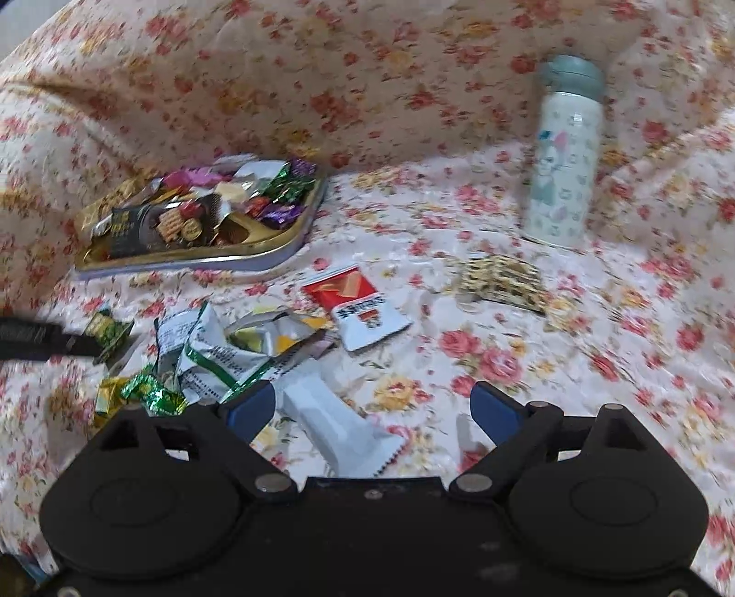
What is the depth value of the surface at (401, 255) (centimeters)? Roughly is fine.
Close to 29 cm.

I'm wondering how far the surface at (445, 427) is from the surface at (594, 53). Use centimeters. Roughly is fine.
36 cm

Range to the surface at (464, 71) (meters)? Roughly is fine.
I'd estimate 0.28 m.

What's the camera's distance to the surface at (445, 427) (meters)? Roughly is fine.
0.18 m, roughly.

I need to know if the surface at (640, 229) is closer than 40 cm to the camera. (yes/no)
yes

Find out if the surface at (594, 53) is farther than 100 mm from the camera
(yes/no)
yes

